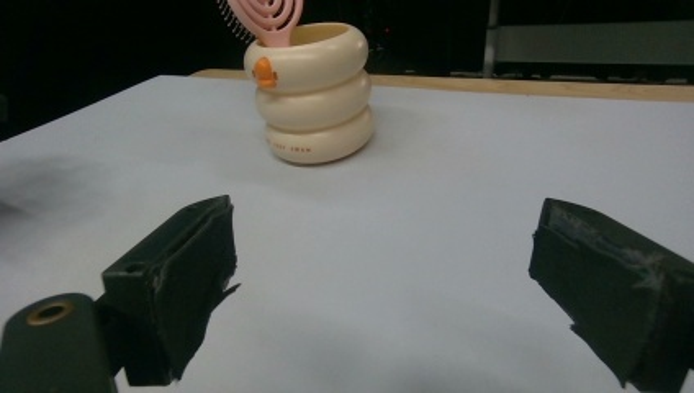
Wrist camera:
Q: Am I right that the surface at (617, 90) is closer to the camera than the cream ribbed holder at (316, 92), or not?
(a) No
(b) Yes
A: (a)
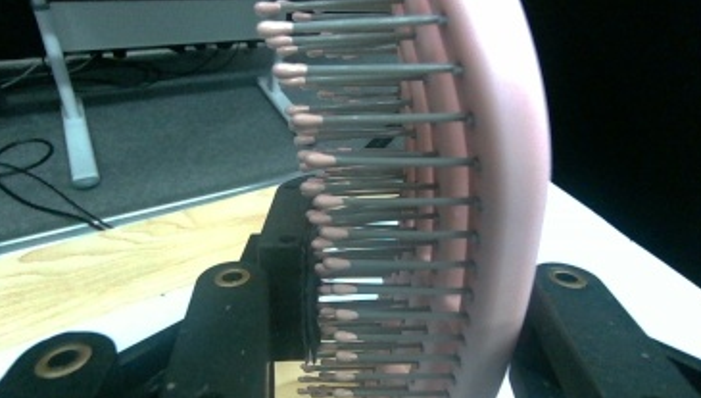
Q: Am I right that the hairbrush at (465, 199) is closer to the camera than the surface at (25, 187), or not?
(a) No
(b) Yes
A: (b)
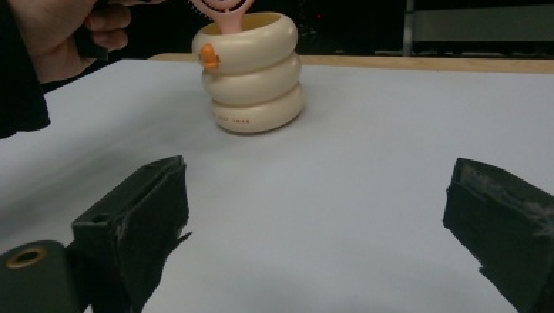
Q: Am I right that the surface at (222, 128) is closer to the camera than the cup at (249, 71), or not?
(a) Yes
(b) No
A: (b)
